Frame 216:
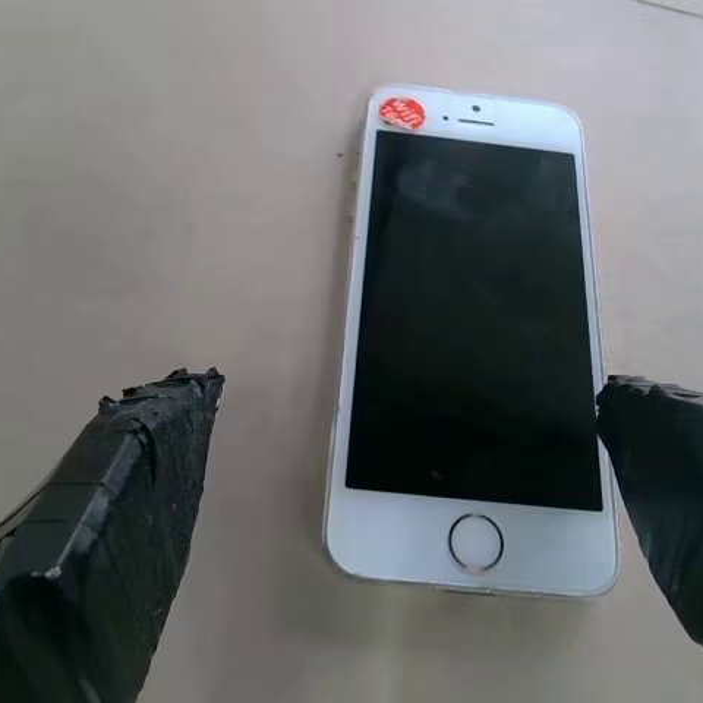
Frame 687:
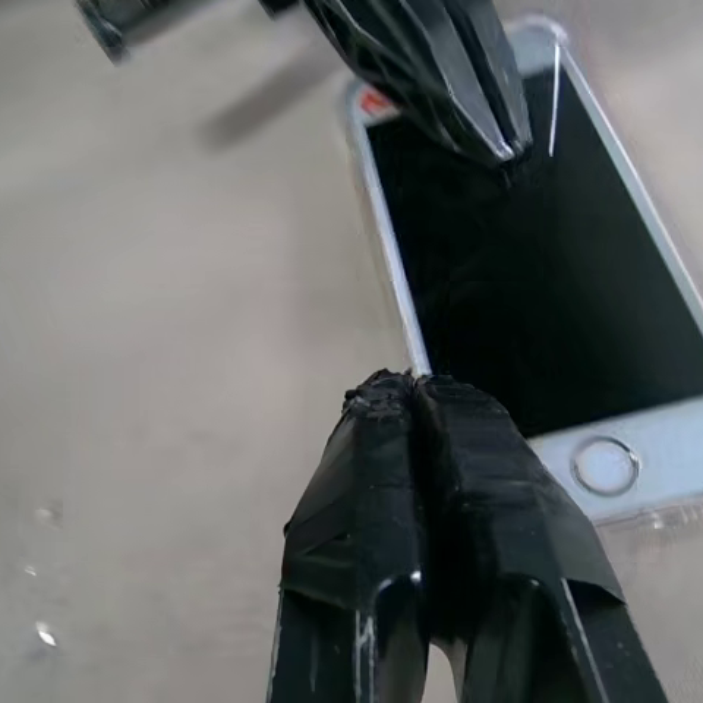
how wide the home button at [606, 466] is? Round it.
1 cm
